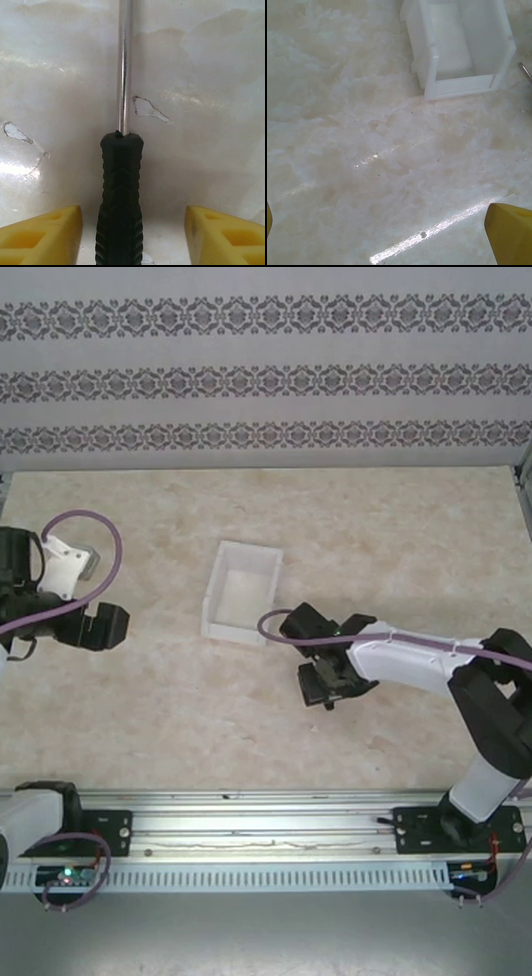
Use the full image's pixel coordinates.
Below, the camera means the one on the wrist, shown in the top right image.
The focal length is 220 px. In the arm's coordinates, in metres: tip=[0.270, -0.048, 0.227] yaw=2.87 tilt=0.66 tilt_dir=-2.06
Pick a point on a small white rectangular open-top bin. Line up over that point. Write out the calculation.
Small white rectangular open-top bin: at (460, 85)
Where the gripper would land: (351, 186)
Gap right in the picture ~ 0.149 m
Gap up in the picture ~ 0.143 m
Picture right, in the arm's axes = (cos(yaw), sin(yaw)) = (cos(2.87), sin(2.87)) = (-0.963, 0.268)
Picture up, in the arm's axes = (-sin(yaw), cos(yaw)) = (-0.268, -0.963)
Move = gap right * picture right + gap up * picture up = 0.149 * (-0.963, 0.268) + 0.143 * (-0.268, -0.963) = (-0.182, -0.098) m
Target = tip + move = (0.270, -0.048) + (-0.182, -0.098) = (0.088, -0.146) m
Length of the move = sqrt((-0.182)**2 + (-0.098)**2) = 0.207 m
Lined up before the move (within 0.02 m)? 0.207 >= 0.02, so no
